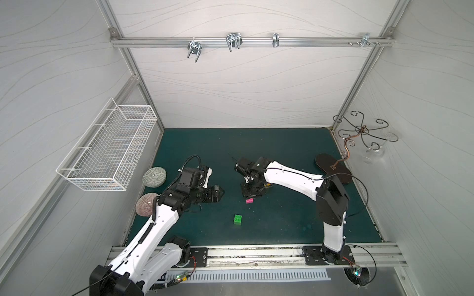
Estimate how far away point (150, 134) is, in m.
0.768
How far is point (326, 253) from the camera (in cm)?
66.7
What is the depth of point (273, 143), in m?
1.165
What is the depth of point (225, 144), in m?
1.159
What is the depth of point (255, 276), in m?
0.710
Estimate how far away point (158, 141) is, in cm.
121.8
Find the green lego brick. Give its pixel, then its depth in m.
(237, 219), 0.819 m
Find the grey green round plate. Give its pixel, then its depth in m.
(155, 177), 0.981 m
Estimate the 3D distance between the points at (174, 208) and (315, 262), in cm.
61.8
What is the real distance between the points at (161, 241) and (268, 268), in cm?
46.6
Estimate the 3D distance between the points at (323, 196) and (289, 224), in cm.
44.1
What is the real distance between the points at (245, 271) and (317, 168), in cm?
64.1
